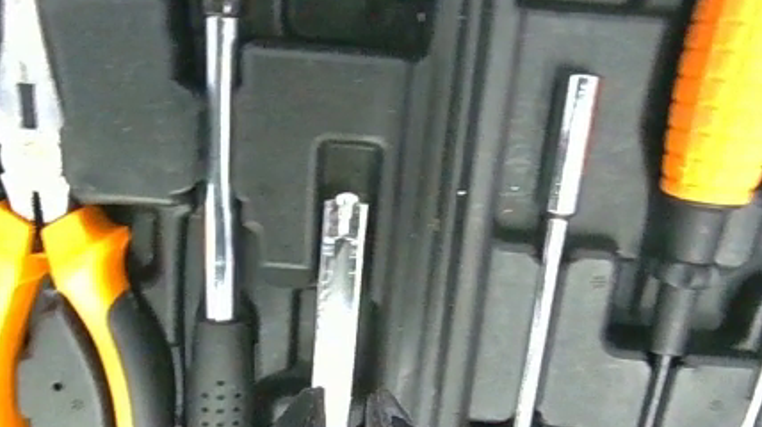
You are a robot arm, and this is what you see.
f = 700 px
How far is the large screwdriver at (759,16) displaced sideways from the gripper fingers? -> right 0.088 metres
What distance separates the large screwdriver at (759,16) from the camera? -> about 0.147 metres
